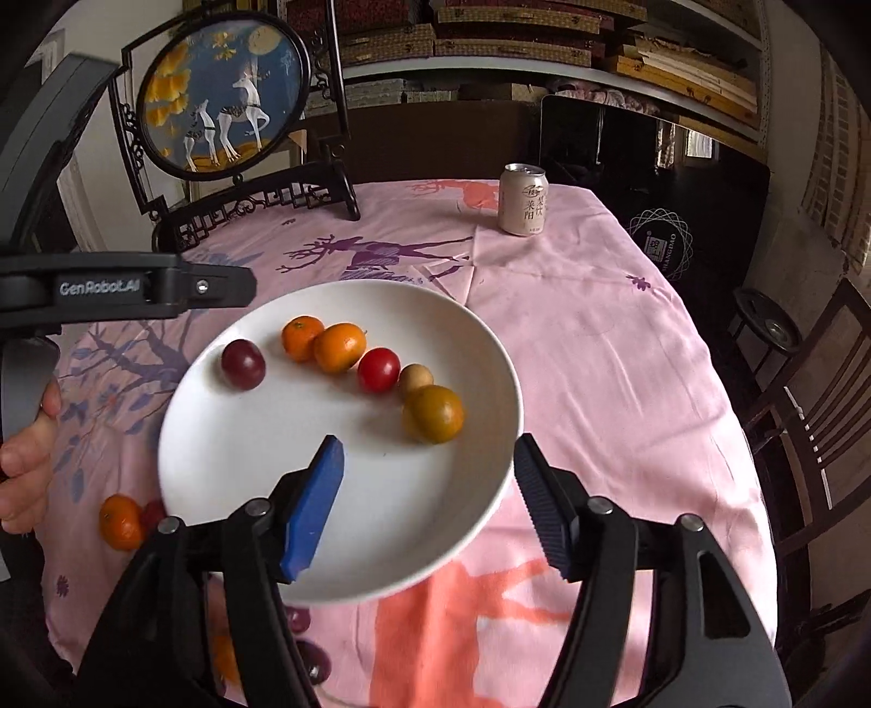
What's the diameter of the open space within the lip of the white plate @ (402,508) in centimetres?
24.8 cm
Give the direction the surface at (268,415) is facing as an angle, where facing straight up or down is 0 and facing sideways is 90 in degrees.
3 deg
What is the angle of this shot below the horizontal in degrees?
46 deg
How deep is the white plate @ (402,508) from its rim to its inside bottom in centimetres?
2.9 cm
